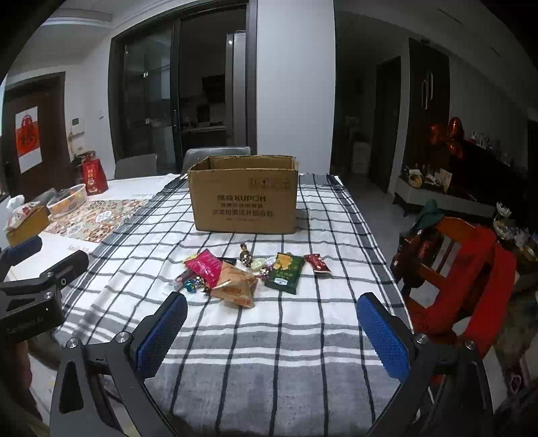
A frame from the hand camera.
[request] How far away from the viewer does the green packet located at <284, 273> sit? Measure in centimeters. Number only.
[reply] 34.3
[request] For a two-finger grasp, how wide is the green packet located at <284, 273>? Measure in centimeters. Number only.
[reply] 4.9
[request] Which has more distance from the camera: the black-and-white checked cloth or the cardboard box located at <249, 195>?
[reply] cardboard box
